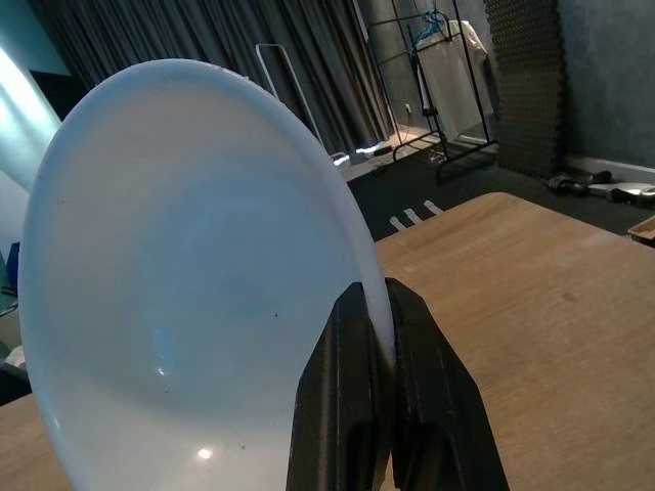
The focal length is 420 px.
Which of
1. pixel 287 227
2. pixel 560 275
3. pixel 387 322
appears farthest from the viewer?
pixel 560 275

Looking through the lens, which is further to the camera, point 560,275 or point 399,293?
point 560,275

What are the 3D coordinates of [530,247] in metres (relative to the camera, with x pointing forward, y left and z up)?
(0.409, -0.200, -0.009)

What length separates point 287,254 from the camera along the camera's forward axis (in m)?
0.124

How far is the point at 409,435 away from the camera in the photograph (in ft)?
0.213

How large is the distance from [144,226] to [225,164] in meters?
0.044

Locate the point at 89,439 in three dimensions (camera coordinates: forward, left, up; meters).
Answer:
(0.140, 0.081, -0.069)

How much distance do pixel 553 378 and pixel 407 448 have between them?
24.0cm

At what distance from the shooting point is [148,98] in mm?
114

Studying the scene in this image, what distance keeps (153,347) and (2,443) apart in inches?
18.65

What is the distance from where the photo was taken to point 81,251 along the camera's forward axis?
145 mm

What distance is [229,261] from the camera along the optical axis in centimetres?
13.8

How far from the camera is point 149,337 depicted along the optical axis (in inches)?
5.92

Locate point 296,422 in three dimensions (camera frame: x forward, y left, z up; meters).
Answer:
(0.067, 0.005, -0.030)

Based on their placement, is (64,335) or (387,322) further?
(64,335)

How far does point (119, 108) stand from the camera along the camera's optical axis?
0.119 metres

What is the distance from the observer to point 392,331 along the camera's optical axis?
0.258 ft

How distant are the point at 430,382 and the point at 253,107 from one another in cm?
6.4

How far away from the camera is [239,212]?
0.433 feet

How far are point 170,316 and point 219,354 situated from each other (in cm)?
2.4

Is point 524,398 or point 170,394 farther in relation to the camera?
point 524,398

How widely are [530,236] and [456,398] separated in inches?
15.95

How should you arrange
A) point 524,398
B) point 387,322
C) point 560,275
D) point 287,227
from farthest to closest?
1. point 560,275
2. point 524,398
3. point 287,227
4. point 387,322
